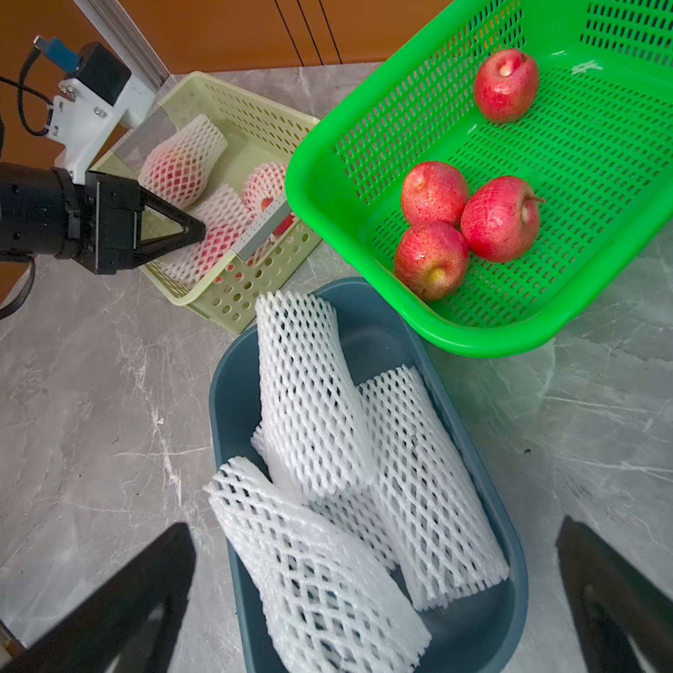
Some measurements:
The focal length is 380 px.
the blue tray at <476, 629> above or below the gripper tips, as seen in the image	Below
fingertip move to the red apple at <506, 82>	119 millimeters right, then 122 millimeters up, then 354 millimeters forward
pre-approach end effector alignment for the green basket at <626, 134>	228 millimeters right, then 82 millimeters up
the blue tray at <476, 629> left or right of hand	Right
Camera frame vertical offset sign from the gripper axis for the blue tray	Down
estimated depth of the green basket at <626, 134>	350 millimeters
